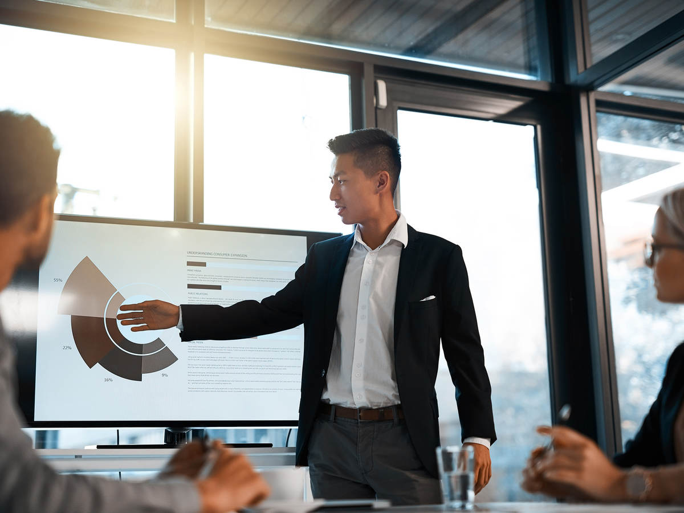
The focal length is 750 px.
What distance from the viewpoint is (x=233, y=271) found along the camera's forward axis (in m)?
2.89

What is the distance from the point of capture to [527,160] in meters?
3.98

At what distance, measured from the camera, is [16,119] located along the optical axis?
117 centimetres

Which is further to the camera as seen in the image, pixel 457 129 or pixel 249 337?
pixel 457 129

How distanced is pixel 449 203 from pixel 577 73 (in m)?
0.99

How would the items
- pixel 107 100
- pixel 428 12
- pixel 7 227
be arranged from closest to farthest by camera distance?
pixel 7 227, pixel 107 100, pixel 428 12

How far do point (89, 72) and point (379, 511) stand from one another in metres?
2.59

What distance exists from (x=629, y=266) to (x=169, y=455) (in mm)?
2441

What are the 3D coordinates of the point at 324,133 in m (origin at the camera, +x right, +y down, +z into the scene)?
(-0.08, -0.58, 3.54)

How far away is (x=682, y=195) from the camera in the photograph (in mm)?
1461

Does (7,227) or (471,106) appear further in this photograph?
(471,106)

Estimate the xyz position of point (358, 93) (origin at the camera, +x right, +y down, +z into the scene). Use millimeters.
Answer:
(81, -788, 3627)

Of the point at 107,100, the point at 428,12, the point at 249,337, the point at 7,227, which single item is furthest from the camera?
the point at 428,12

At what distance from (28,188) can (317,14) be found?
275 centimetres

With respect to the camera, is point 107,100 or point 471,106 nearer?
point 107,100

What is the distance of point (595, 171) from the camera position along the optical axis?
12.6 feet

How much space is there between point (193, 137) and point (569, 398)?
223 centimetres

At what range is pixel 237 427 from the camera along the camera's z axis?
9.04 feet

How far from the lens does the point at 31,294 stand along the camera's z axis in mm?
2557

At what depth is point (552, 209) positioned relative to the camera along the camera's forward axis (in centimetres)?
394

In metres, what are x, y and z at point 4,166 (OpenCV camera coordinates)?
(-0.50, -0.13, 1.10)

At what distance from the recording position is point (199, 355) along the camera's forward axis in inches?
109

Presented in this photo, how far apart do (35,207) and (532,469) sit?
898mm
